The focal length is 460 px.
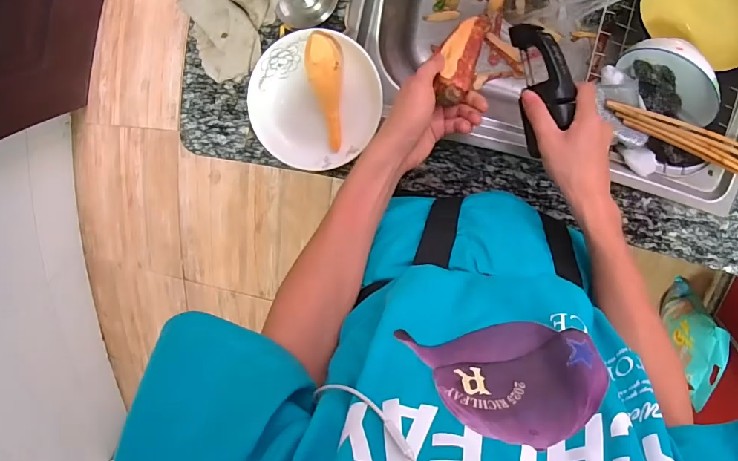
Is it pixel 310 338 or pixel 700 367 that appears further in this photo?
pixel 700 367

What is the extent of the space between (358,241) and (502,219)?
155 mm

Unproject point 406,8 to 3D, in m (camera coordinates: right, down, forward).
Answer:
(0.042, -0.345, 0.648)

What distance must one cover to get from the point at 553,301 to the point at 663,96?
0.39 m

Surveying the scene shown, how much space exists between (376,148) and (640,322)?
11.67 inches

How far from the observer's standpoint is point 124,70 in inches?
52.78

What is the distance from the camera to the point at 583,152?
0.40 m

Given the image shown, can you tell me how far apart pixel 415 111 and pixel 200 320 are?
273mm

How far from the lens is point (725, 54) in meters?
0.46

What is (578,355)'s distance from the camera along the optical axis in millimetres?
256

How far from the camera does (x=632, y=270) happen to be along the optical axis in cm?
36.2

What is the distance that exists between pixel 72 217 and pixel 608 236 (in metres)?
1.90

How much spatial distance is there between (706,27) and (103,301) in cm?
218.7

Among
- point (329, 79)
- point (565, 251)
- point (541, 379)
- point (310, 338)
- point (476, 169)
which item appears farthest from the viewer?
point (476, 169)

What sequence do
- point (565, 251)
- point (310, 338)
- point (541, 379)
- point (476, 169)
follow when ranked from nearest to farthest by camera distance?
point (541, 379) < point (310, 338) < point (565, 251) < point (476, 169)

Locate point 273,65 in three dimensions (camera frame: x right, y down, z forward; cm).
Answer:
(-12.8, -21.0, 54.8)

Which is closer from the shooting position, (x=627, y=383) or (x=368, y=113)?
(x=627, y=383)

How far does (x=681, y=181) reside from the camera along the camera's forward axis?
0.52 metres

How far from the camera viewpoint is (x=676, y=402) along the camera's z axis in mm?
310

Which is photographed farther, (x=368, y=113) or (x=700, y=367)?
(x=700, y=367)

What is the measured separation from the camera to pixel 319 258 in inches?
16.42

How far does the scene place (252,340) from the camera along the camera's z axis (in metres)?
0.35

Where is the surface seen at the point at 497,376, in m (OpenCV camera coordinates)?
(0.080, 0.093, 0.270)
